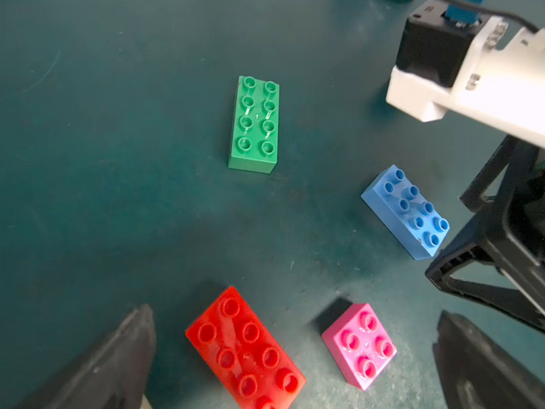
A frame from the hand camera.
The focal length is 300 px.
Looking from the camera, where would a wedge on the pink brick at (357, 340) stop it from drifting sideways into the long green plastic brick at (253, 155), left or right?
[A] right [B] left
[B]
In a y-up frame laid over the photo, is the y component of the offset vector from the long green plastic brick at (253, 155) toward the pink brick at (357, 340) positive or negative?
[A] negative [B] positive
[A]
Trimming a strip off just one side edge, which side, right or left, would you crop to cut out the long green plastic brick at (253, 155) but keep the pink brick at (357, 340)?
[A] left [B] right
[A]
